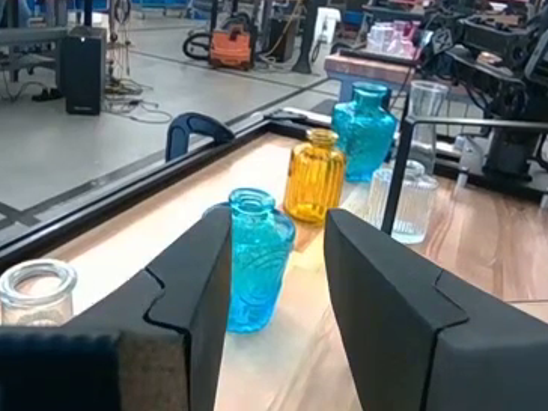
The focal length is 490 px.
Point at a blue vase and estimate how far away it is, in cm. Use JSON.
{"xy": [262, 229], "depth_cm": 33.9}
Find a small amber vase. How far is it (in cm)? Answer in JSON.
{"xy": [316, 169], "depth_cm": 51.8}
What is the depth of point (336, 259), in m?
0.09
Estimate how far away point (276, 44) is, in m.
5.90
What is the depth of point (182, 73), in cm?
525.8
